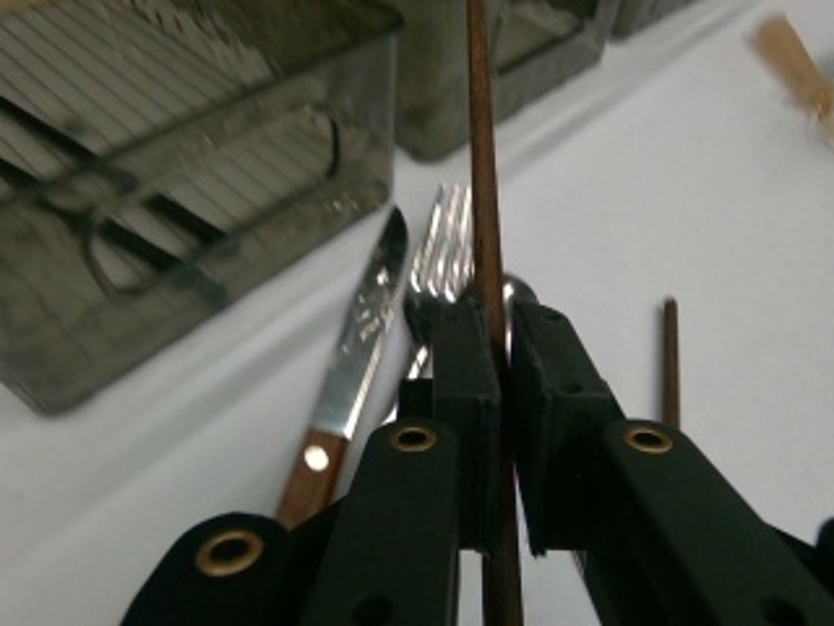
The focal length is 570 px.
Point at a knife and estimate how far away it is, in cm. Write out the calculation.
Position in the image: (355, 358)
Opposite edges: (328, 363), (370, 378)
Apparent size = sqrt((370 - 328)**2 + (378 - 363)**2) = 45 px
True size ~ 1.5 cm
Depth = focal length * true size / apparent size = 570 * 1.5 / 45 = 19.0 cm
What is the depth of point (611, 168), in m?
0.272
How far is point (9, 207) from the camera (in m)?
0.122
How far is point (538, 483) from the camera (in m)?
0.079
